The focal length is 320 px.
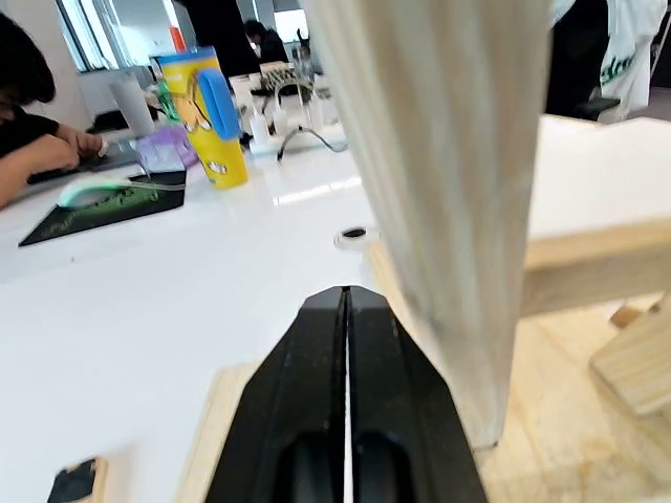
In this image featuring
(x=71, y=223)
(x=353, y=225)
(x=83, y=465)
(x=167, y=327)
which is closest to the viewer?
(x=83, y=465)

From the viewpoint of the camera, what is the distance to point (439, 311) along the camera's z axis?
0.09 metres

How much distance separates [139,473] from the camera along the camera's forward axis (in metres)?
0.19

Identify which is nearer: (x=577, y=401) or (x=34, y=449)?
(x=577, y=401)

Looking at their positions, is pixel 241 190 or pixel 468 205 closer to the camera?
pixel 468 205

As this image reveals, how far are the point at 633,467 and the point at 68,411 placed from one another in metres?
0.34

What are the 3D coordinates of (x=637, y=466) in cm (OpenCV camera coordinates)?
(12.9, 8.4, 13.5)

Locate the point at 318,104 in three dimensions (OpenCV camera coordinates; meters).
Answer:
(-0.054, -0.379, 0.711)

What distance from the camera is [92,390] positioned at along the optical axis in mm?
241

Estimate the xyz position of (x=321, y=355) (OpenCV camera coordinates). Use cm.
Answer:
(-0.4, 1.7, 6.7)

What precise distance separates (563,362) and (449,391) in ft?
0.54

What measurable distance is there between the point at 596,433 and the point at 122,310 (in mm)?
378

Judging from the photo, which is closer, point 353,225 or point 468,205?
point 468,205

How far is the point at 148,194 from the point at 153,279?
0.31 metres

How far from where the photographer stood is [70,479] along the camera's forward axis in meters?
0.18

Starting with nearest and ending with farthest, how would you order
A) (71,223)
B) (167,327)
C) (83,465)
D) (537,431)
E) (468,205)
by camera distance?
(468,205) → (537,431) → (83,465) → (167,327) → (71,223)

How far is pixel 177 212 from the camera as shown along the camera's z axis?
1.636ft

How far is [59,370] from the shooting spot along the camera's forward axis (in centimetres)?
26.1

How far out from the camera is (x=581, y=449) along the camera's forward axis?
145mm

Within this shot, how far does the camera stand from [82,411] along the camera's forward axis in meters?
0.23

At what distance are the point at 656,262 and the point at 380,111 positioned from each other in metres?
0.11

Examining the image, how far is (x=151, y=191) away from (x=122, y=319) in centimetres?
37.1

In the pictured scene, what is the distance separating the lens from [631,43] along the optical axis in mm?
1129
